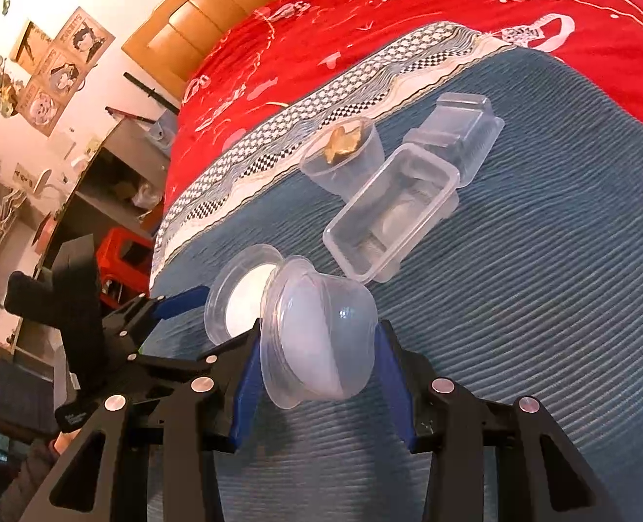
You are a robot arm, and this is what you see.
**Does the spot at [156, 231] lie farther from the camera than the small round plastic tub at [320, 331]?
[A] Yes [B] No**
[A]

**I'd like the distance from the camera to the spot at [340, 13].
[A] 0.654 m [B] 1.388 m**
[A]

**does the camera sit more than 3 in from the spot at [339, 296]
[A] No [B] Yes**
[B]

